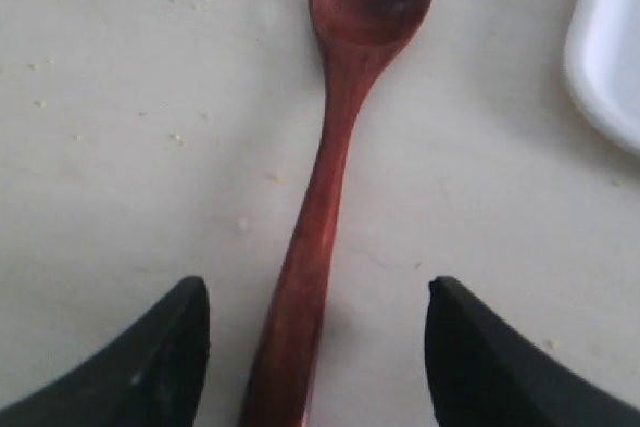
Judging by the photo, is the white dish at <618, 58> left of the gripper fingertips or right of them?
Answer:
right
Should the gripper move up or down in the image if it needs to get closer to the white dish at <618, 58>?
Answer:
up
